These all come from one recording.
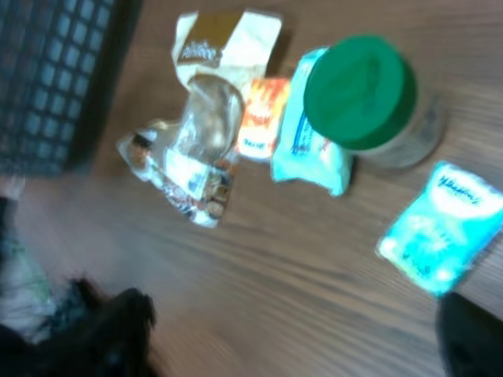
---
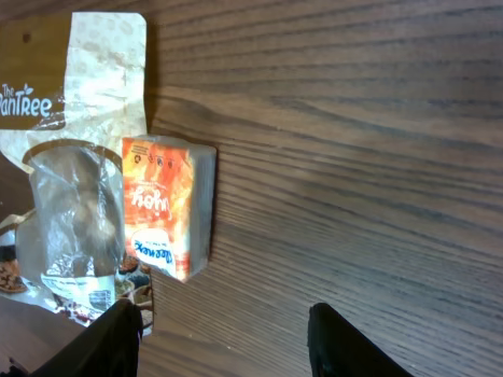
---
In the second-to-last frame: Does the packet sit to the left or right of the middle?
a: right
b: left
a: right
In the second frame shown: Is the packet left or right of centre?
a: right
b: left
b: left
